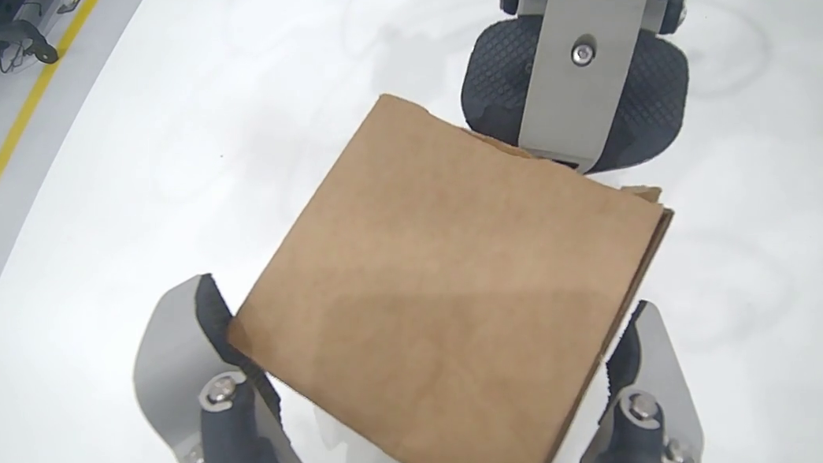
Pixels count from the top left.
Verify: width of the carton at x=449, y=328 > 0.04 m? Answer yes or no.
Yes.
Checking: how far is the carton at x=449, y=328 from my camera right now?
Looks like 3.2 in.
